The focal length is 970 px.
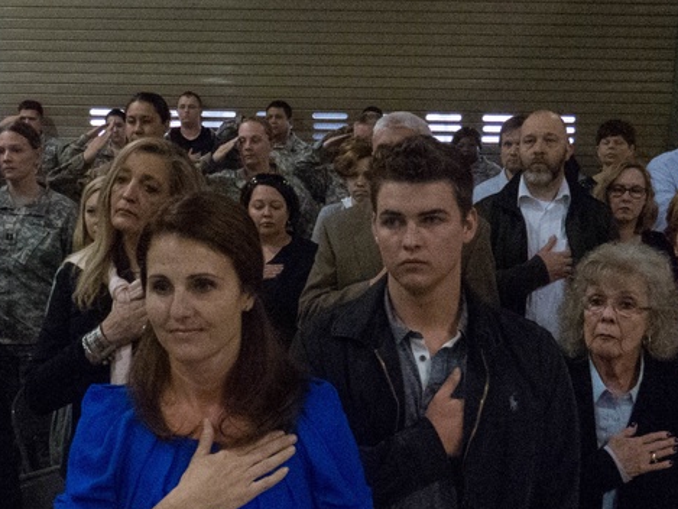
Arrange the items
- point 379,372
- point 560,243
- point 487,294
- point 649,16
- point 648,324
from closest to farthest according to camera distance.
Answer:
1. point 379,372
2. point 648,324
3. point 487,294
4. point 560,243
5. point 649,16

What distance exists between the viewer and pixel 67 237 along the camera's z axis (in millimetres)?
4329

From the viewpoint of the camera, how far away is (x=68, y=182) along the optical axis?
6186 mm

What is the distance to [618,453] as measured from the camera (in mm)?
2257

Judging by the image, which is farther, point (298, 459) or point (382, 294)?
point (382, 294)

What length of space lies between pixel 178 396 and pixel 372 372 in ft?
1.53

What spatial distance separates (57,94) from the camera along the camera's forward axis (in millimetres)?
8244

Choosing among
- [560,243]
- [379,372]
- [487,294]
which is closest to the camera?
[379,372]

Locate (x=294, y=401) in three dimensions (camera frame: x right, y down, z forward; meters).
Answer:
(-0.07, 0.23, 1.50)

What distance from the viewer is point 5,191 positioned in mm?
4505

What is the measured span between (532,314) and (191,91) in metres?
4.85

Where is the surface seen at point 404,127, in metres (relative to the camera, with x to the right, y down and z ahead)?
(0.22, -0.44, 3.46)

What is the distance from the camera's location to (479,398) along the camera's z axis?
72.1 inches

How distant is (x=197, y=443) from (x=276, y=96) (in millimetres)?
7126

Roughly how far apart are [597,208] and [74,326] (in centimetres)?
218

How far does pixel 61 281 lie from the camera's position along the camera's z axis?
2.64 metres

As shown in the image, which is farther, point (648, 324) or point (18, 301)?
point (18, 301)

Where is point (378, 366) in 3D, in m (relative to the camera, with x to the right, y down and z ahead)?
(0.07, 0.22, 1.85)

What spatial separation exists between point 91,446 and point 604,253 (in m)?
1.46

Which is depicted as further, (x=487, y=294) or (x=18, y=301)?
(x=18, y=301)

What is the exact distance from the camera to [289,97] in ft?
27.4

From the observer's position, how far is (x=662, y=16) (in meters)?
8.23

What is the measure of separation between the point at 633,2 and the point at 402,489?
732 centimetres
